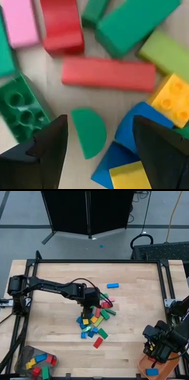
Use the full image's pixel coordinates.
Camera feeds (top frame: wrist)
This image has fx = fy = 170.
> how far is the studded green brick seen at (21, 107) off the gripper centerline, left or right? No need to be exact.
About 6 centimeters left.
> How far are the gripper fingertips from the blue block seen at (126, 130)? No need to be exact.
That's about 3 centimeters.
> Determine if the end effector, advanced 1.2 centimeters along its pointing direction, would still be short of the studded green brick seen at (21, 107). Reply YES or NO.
YES
